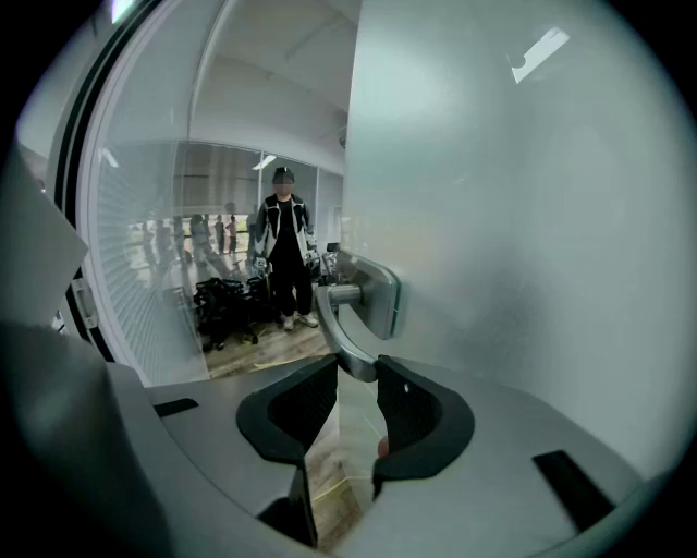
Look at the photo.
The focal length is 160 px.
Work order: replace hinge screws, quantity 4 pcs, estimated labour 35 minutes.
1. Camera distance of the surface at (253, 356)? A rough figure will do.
~115 cm.
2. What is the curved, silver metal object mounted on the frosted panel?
It is a door handle.
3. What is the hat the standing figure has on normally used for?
It is worn on the head for warmth, shade or style.
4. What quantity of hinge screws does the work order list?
4 pcs
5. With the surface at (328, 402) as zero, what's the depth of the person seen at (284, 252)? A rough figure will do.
~148 cm.
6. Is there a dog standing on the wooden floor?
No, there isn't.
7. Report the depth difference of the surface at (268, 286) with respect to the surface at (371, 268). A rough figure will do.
~157 cm.
